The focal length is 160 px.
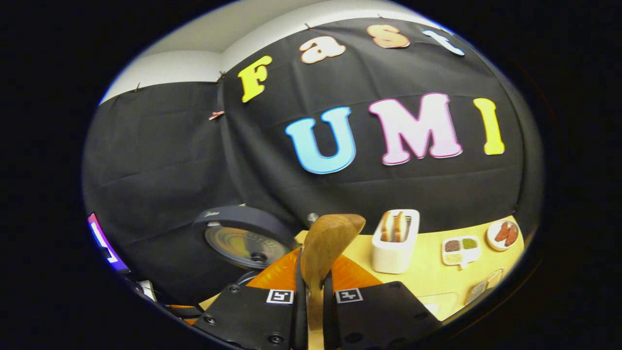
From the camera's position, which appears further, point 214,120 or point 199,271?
point 214,120

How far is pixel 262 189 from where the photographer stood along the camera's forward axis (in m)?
0.937

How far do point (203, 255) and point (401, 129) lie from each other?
133.9cm

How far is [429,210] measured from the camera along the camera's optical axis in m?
0.570

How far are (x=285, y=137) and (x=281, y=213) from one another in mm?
520

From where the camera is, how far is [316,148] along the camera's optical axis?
2.463ft

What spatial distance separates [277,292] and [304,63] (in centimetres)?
95.9

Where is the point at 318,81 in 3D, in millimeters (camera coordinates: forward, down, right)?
(642, -555, 31)

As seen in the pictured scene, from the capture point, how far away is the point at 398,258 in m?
0.343

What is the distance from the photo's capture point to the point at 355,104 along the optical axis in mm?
614

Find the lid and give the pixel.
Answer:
(243, 240)

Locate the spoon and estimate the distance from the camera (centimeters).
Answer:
(325,240), 8.5 centimeters

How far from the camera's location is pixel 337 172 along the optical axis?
2.437 ft

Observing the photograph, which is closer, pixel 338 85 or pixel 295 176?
pixel 338 85

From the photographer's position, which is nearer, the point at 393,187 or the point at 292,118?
the point at 393,187

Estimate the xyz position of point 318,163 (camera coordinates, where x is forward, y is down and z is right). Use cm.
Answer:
(76.8, -8.6, 3.3)

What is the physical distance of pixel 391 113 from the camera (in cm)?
54.7

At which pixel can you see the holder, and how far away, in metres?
[394,247], 0.357 metres

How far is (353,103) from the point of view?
0.616 meters

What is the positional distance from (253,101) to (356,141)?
0.658m
